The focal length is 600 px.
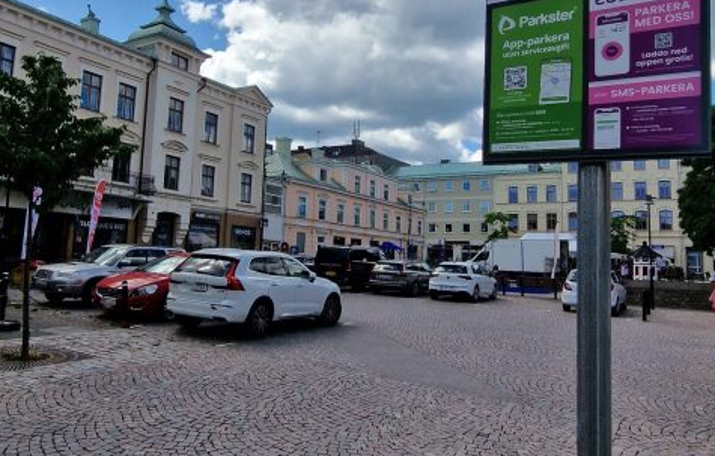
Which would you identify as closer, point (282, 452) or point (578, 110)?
point (578, 110)

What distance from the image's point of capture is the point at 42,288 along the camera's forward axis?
15560 millimetres

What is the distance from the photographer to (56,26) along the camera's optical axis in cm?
2834

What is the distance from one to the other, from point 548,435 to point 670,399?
10.3 ft

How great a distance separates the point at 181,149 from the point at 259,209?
793 centimetres

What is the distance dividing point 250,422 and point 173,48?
110ft

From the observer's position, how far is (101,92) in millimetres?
30977

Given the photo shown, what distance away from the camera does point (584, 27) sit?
7.48 feet

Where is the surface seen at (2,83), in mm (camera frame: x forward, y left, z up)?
(9013, 5661, 2294)

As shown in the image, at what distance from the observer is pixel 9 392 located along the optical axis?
6.91 meters

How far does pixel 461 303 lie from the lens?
83.8 ft

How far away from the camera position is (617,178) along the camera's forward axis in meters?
69.7

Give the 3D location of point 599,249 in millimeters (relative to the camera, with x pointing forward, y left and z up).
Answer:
(2191, -840, -69)

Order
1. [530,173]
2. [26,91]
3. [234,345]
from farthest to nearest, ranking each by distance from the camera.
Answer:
[530,173]
[234,345]
[26,91]

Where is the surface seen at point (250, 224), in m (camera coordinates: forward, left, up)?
(41.01, 7.43, 0.23)

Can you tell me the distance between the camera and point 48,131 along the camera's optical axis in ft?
30.2

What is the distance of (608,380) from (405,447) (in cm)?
400

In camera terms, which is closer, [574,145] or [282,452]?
[574,145]

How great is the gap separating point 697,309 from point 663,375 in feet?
66.9

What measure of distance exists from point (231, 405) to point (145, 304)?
7.06 meters

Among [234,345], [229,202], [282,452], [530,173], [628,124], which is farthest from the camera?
[530,173]

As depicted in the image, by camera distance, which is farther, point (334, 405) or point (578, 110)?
point (334, 405)

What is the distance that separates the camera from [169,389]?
24.7 feet
